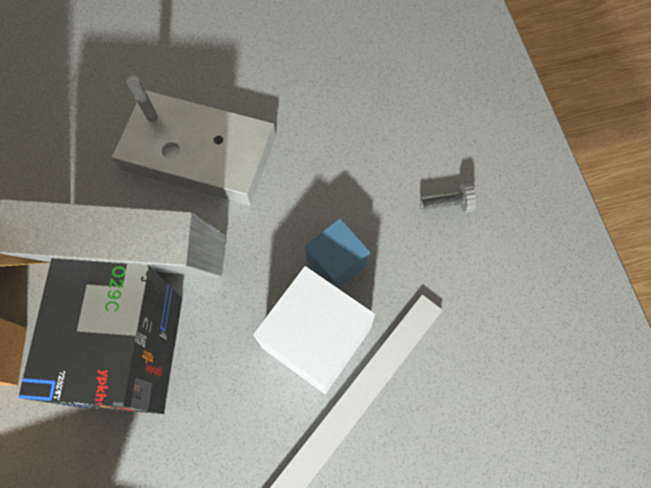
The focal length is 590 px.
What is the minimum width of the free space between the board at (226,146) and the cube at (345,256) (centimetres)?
5.5
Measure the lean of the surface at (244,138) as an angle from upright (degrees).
90
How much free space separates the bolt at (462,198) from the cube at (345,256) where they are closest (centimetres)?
5.1
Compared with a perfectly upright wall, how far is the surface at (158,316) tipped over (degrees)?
0
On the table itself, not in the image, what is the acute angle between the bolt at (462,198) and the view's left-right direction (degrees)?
8
